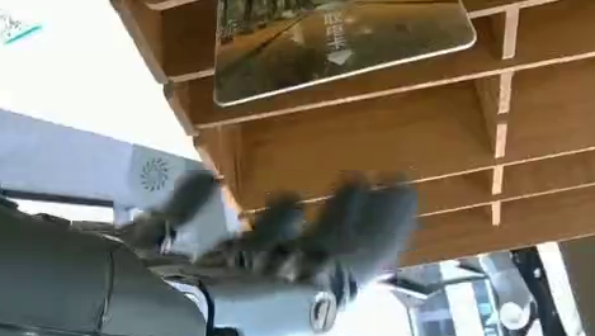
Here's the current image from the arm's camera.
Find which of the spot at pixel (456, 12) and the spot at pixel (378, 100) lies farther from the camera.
Given the spot at pixel (456, 12) and the spot at pixel (378, 100), the farther one from the lens is the spot at pixel (378, 100).

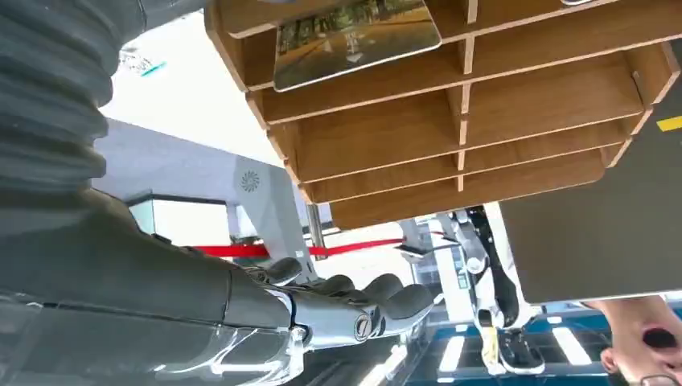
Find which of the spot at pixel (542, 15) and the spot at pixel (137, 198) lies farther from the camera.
Given the spot at pixel (542, 15) and the spot at pixel (137, 198), the farther one from the lens is the spot at pixel (137, 198).

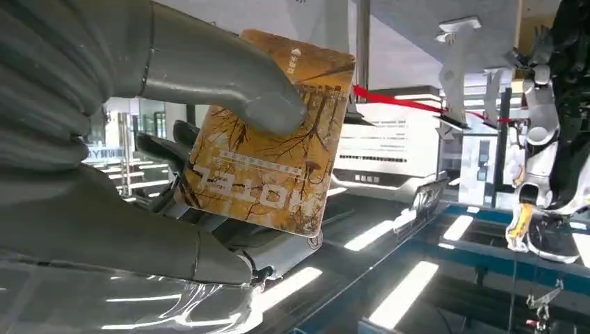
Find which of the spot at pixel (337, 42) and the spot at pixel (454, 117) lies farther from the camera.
Given the spot at pixel (337, 42) and the spot at pixel (454, 117), the farther one from the lens is the spot at pixel (454, 117).

